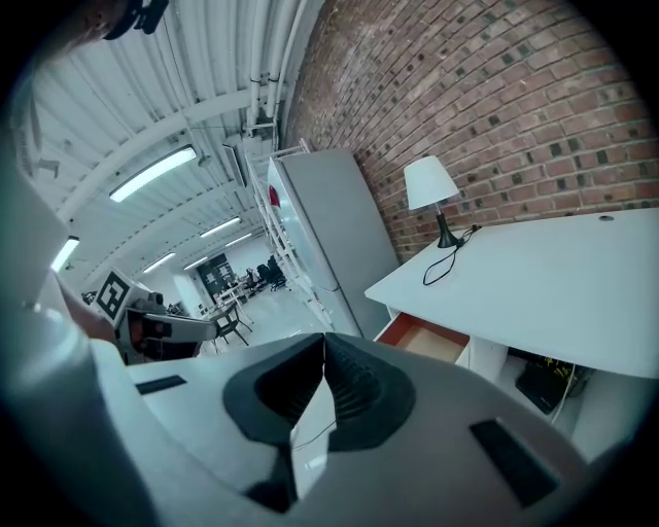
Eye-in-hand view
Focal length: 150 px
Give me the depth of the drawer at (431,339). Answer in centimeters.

The camera depth at the drawer at (431,339) is 46.0 cm.

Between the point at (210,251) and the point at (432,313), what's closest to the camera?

Of the point at (210,251) and the point at (432,313), the one in front from the camera's view is the point at (432,313).

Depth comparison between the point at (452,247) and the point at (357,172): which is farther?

From the camera's viewpoint, the farther of the point at (452,247) and the point at (357,172) is the point at (357,172).

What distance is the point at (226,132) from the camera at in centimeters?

The camera is separated from the point at (226,132) by 155.8 cm.

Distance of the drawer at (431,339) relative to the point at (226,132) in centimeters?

The 3D distance between the point at (226,132) and the drawer at (431,339) comes to 290.5 cm.

